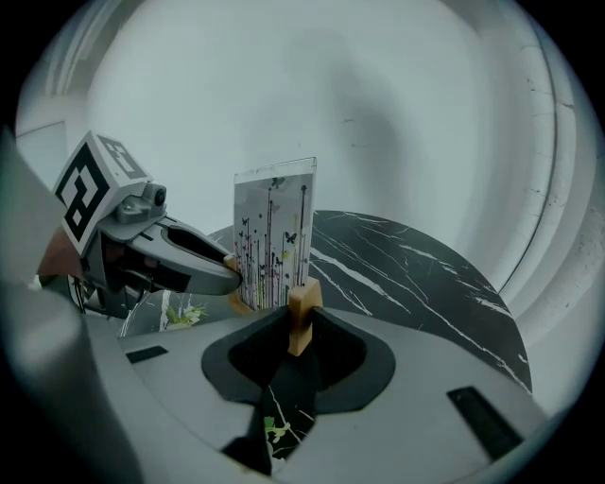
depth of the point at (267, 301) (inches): 5.0
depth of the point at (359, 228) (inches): 14.0
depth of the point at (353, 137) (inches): 14.1
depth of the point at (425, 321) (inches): 5.2
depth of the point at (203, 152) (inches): 17.5
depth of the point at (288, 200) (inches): 4.3
